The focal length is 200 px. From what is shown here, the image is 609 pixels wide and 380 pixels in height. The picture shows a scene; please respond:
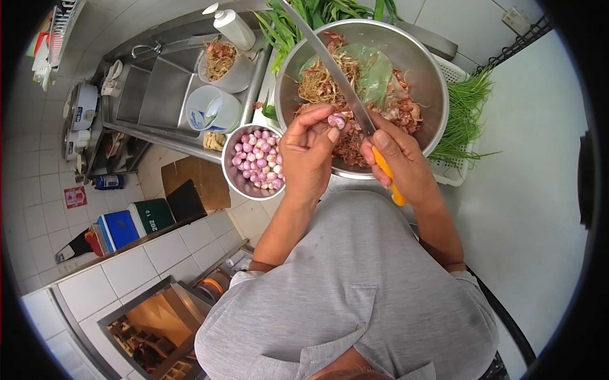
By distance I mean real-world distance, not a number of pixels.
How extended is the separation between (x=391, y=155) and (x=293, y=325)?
22.2 cm

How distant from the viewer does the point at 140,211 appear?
138.0cm

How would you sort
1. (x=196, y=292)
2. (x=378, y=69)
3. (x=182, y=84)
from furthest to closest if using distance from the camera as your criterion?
(x=182, y=84)
(x=196, y=292)
(x=378, y=69)

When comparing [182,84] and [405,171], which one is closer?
[405,171]

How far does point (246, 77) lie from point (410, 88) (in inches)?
19.87

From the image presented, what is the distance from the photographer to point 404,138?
0.20 metres

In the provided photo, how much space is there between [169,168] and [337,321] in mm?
2087

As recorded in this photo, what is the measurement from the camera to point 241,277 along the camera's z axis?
0.32m

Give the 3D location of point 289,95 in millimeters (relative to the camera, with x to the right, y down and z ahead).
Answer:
(-15, -199, 426)

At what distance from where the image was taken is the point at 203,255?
1.13 metres

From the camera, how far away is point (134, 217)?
1.34 meters

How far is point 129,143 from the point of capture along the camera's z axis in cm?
149.5

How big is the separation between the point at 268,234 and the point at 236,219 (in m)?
1.30

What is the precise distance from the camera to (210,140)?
2.121ft

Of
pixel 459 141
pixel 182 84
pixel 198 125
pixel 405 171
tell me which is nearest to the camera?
pixel 405 171

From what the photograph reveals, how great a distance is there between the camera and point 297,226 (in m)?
0.33

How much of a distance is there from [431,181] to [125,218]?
7.049 feet

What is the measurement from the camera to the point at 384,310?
0.17 m

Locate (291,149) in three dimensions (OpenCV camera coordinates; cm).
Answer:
(-0.6, -4.2, 26.3)

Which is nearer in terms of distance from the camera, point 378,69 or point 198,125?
point 378,69

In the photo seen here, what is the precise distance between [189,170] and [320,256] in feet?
5.72

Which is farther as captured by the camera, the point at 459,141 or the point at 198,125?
the point at 198,125

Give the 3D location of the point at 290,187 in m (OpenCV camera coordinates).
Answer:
(-0.008, 0.010, 0.278)
